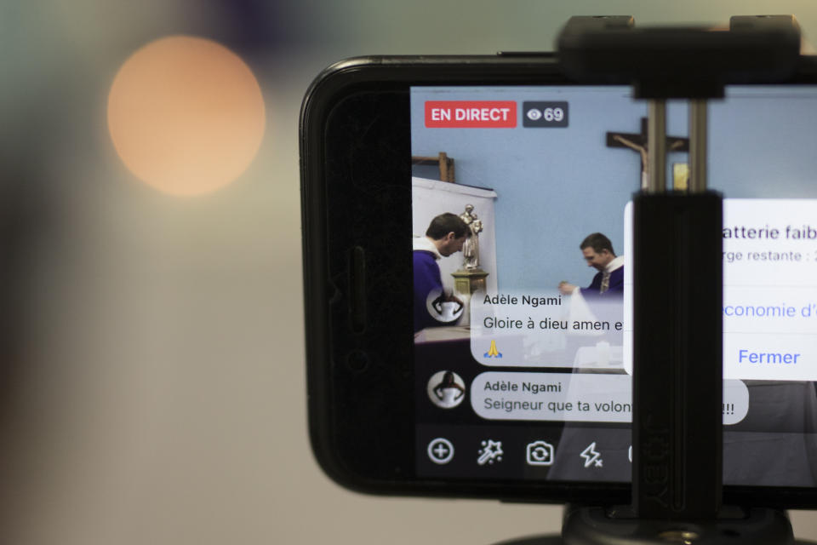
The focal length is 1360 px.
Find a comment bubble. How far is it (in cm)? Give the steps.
Location: (574, 397)
Endpoints: (472, 394), (748, 402)
Apparent size = sqrt((748 - 472)**2 + (402 - 394)**2) = 276 px
Real size ~ 4.4 cm
Distance from the camera = focal length * real size / apparent size = 1360 * 4.4 / 276 = 21.7 cm
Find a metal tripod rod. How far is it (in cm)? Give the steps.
Location: (697, 146)
Endpoints: (697, 192), (698, 99)
Apparent size = sqrt((698 - 697)**2 + (192 - 99)**2) = 93 px
Real size ~ 1.2 cm
Distance from the camera = focal length * real size / apparent size = 1360 * 1.2 / 93 = 17.5 cm
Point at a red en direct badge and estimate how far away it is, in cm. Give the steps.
Location: (471, 114)
Endpoints: (425, 114), (516, 114)
Apparent size = 516 - 425 = 91 px
Real size ~ 1.4 cm
Distance from the camera = focal length * real size / apparent size = 1360 * 1.4 / 91 = 20.9 cm
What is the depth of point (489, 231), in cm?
21.7
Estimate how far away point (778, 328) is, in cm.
21.2
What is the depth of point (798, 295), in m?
0.211
